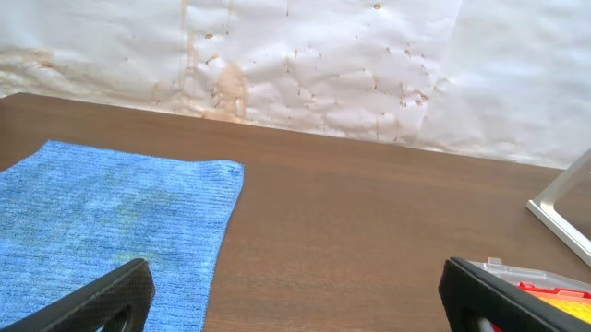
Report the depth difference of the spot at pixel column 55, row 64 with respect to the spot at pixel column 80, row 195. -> Approx. 21.7 cm.
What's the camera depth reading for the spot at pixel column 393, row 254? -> Approx. 35.0 cm.
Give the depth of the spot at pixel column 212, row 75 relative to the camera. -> Approx. 57.4 cm.
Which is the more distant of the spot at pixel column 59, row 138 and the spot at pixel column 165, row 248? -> The spot at pixel column 59, row 138.
